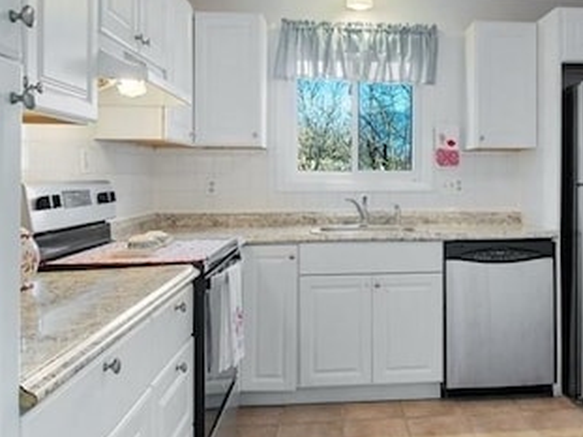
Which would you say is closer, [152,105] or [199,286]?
[199,286]

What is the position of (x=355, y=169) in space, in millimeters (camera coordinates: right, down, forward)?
(442, -328, 3726)

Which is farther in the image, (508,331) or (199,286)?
(508,331)

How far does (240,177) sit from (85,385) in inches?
103

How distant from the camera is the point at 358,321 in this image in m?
3.09

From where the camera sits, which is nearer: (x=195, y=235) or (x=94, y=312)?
(x=94, y=312)

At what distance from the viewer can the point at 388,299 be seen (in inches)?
121

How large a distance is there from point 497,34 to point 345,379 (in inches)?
87.4

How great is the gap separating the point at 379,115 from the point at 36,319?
109 inches

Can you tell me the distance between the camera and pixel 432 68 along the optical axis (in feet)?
11.5

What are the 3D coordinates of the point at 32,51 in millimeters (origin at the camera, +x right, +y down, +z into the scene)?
(-615, -410, 1482)

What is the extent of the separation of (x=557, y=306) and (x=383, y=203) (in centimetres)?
127

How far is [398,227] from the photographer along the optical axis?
11.5 ft

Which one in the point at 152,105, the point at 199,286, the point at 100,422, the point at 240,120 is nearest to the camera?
the point at 100,422

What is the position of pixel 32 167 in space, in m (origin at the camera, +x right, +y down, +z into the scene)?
(-0.94, -0.19, 2.28)

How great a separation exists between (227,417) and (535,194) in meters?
2.17

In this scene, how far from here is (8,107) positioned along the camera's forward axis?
0.88 meters

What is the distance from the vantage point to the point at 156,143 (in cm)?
338

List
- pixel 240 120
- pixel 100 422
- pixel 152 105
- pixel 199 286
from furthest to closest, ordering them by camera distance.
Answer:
pixel 240 120 → pixel 152 105 → pixel 199 286 → pixel 100 422

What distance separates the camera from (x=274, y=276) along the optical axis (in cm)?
310

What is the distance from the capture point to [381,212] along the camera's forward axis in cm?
363

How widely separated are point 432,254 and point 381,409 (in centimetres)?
88

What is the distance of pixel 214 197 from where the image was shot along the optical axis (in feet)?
12.2
